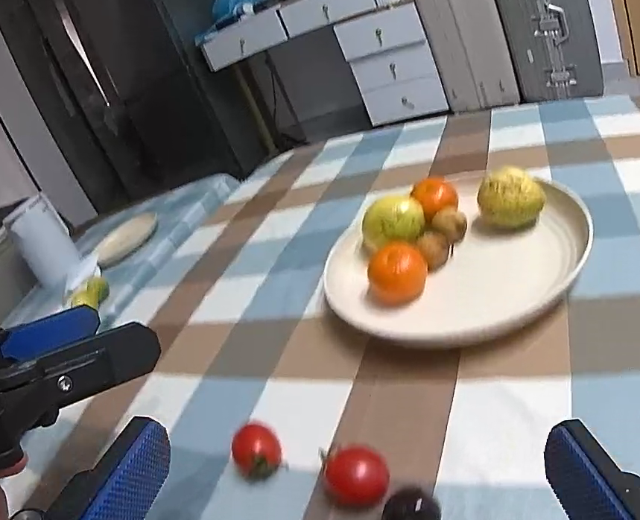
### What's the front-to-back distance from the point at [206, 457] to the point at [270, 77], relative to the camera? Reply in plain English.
I'd say 231.7 centimetres.

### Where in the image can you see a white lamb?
I can't answer that: there isn't a white lamb in the photo.

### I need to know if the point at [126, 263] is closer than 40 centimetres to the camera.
No

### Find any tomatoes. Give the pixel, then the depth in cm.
[355, 474], 22.3 centimetres

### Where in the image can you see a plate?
[515, 279]

